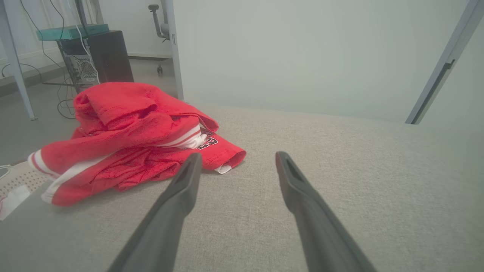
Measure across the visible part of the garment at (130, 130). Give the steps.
Actual size ≈ 14.3 cm
Edge pixels: (120, 82), (142, 181)
Size in pixels = √((142 - 120)² + (181 - 82)²) = 101 px
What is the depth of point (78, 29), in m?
1.003
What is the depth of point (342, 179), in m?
0.272
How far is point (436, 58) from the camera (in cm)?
62.1
